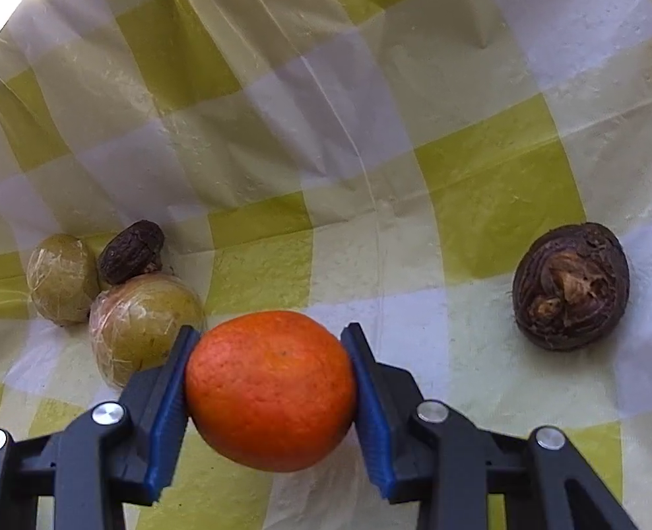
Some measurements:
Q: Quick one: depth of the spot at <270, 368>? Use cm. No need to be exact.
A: I'd say 9 centimetres.
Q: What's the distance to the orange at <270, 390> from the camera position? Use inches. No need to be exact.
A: I'd say 3 inches.
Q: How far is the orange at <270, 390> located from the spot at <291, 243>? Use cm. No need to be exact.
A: 11 centimetres or so.
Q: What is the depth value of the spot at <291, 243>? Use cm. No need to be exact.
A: Roughly 19 centimetres.
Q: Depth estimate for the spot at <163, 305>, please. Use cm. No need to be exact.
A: Its depth is about 17 centimetres.
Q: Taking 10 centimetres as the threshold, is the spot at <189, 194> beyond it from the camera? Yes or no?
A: Yes.
